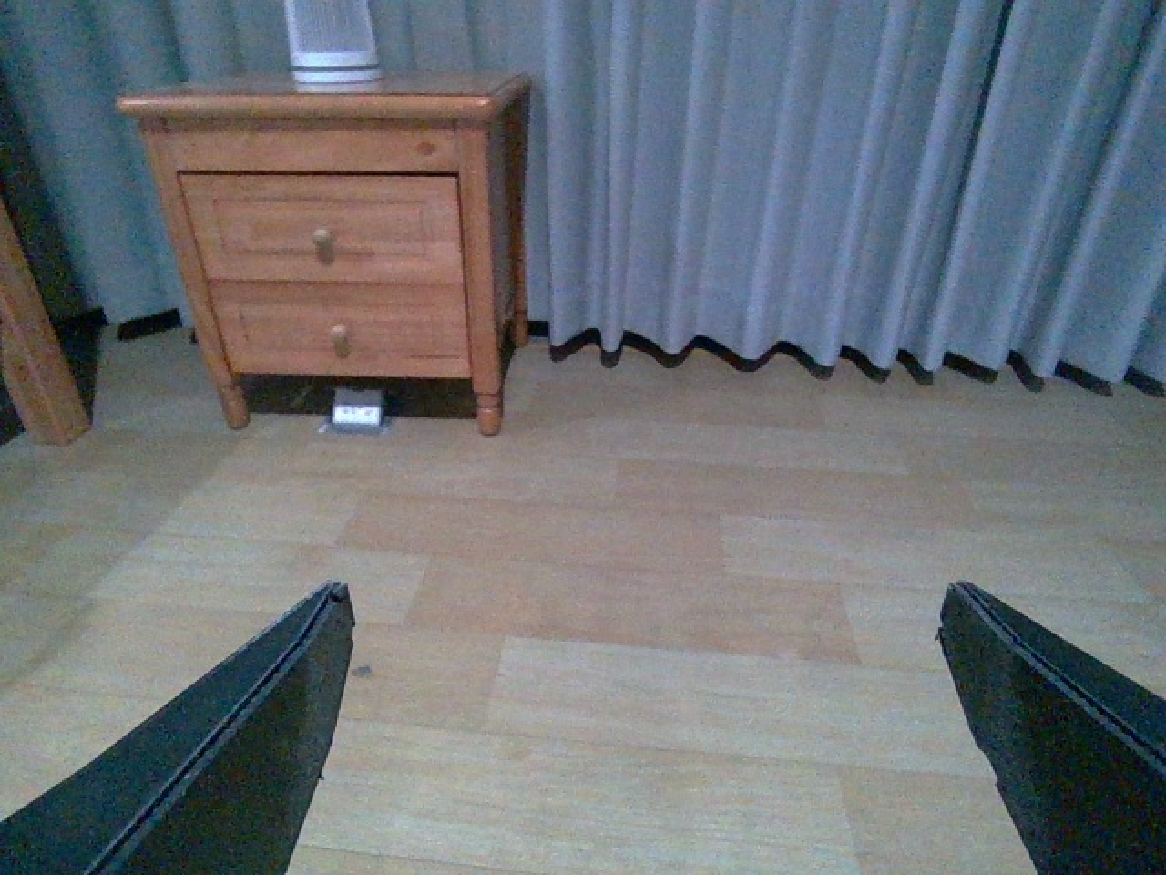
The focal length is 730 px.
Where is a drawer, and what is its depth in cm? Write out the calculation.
Pixel: (265, 226)
Opposite edges: (193, 227), (459, 230)
Size in the image = sqrt((459 - 193)^2 + (230 - 227)^2) = 266 px
Real size ≈ 36.4 cm
Depth = focal length * real size / size in the image = 730 * 36.4 / 266 = 99.9 cm
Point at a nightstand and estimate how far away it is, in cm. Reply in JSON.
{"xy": [347, 217], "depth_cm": 95.2}
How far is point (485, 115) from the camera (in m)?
0.87
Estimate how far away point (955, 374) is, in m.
1.39
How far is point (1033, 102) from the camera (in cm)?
105.0
